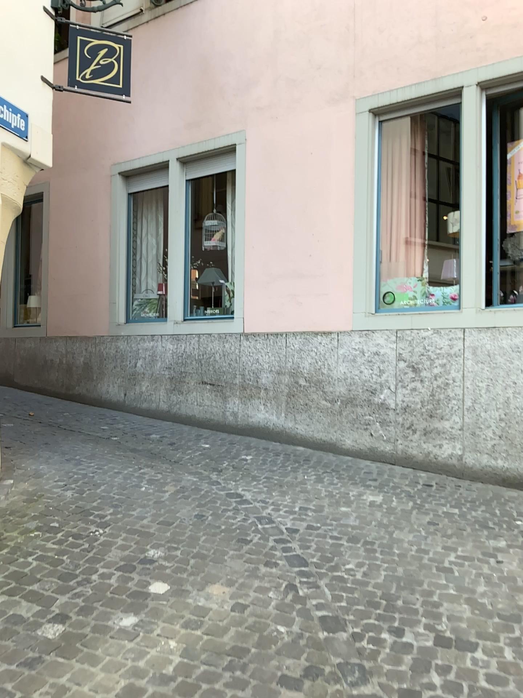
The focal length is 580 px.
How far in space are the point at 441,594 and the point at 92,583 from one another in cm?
169

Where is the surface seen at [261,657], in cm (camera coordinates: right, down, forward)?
(0, 122, 231)

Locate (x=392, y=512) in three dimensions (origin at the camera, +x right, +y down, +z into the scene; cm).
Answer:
(90, 114, 403)

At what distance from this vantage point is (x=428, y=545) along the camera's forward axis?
345 cm

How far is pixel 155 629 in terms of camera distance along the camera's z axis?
96.3 inches

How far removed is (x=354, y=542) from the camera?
348 centimetres

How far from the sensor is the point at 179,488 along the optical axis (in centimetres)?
434

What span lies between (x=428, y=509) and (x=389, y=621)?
1.63m

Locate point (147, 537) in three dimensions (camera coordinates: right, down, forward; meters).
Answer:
(-0.68, 1.11, 3.42)

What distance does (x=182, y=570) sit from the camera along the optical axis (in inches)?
119

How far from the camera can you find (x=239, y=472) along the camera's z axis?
4.88m

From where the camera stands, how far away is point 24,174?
4.34 m

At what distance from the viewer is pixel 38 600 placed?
2668 millimetres

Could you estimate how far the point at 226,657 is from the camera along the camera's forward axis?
229 cm

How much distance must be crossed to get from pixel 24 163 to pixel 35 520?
2573mm
